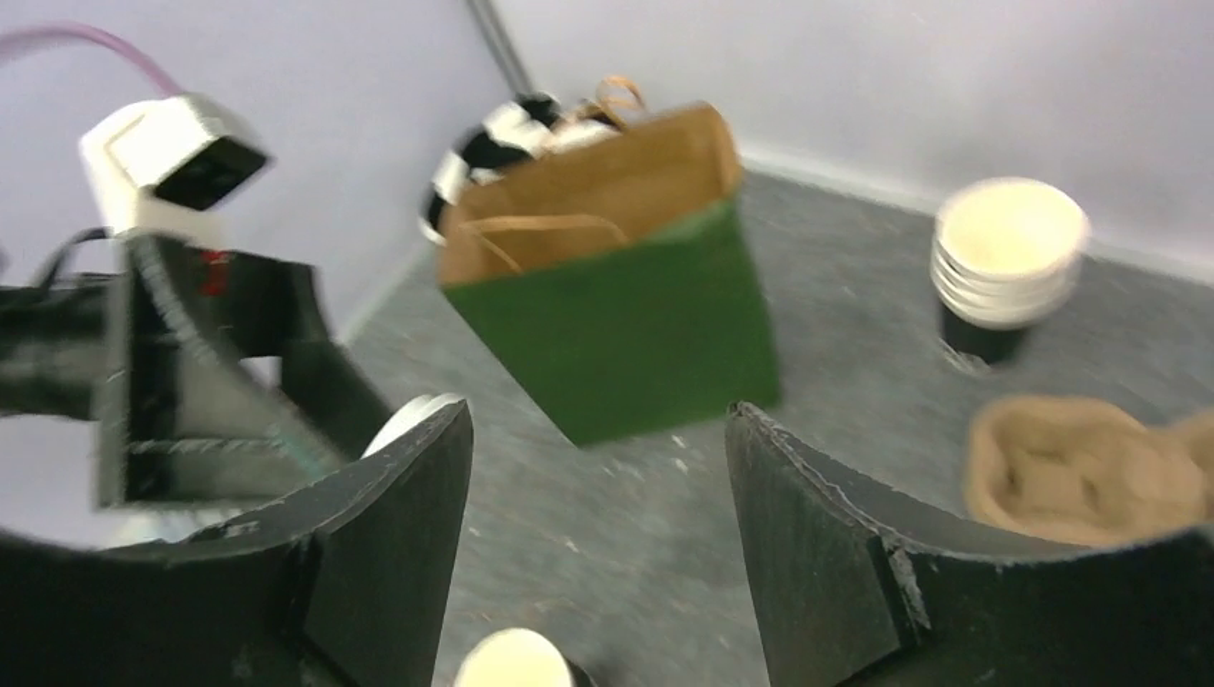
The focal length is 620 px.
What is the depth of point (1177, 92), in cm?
46.0
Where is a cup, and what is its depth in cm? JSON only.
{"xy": [1014, 228], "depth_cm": 44.3}
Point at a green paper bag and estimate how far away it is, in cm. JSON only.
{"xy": [600, 279], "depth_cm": 42.4}
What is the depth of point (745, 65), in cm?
69.5
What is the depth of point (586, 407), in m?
0.573
